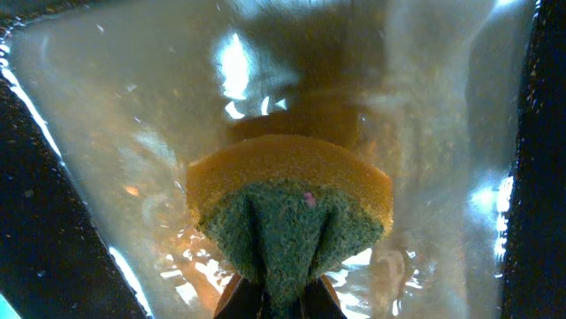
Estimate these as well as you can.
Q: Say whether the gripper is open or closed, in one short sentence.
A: The gripper is closed on something.
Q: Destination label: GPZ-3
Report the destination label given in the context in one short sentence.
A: The destination label is GPZ-3.
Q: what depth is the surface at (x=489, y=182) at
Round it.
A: 11 cm
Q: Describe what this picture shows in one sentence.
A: A dark gripper pinches a yellow-orange and green sponge above a shiny, grayish tray-like container on a dark speckled surface.
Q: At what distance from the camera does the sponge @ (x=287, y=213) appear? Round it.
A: 7 cm
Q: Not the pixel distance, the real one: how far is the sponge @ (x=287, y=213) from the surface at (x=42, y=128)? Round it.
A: 10 cm
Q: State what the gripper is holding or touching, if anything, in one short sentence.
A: The gripper is holding a yellow-orange and green sponge.
